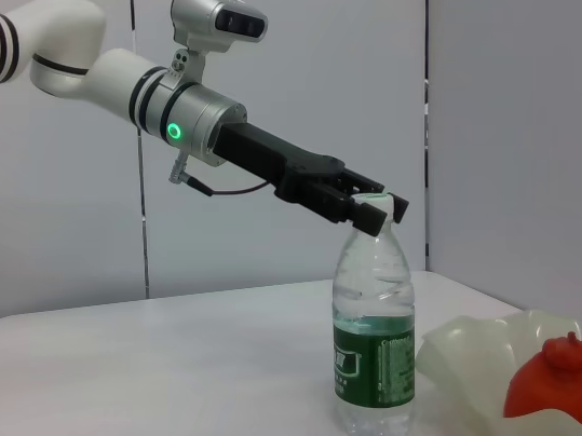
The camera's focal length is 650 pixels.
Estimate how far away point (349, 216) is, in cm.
47.3
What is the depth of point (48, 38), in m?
0.542
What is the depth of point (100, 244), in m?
0.862
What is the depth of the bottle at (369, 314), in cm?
46.5
